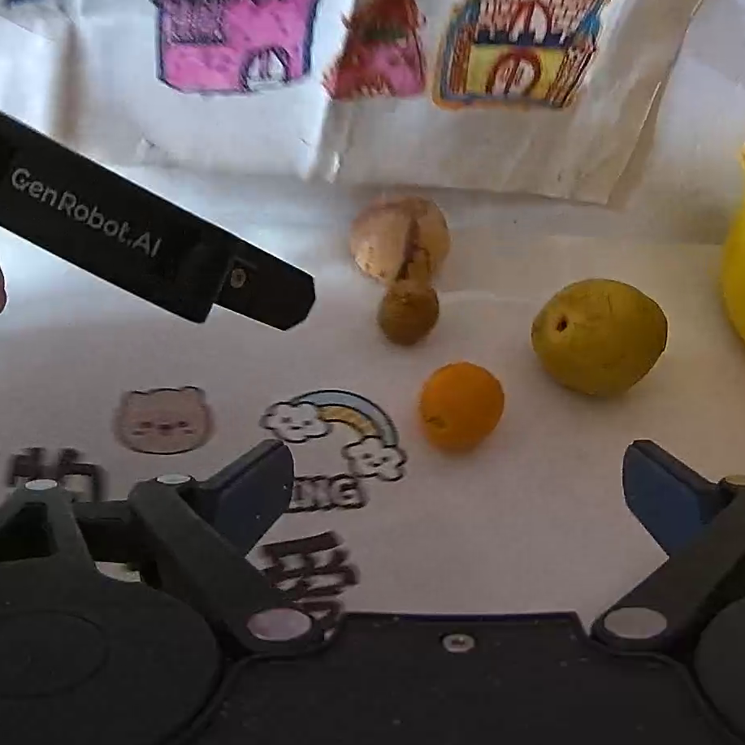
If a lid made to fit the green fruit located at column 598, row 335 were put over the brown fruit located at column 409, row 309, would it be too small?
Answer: no
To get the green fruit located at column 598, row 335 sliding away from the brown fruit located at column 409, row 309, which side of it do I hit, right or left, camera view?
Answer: left
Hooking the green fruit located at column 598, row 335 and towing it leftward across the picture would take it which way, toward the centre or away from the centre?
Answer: toward the centre
